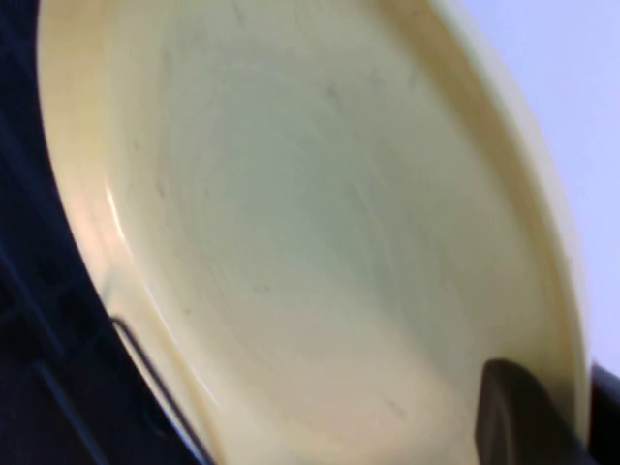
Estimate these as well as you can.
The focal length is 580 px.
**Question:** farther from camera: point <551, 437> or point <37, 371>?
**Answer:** point <37, 371>

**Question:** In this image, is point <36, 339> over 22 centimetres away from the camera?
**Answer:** yes

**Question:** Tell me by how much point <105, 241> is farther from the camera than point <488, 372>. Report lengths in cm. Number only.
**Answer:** 11.0

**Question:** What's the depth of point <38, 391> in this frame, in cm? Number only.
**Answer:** 30.1

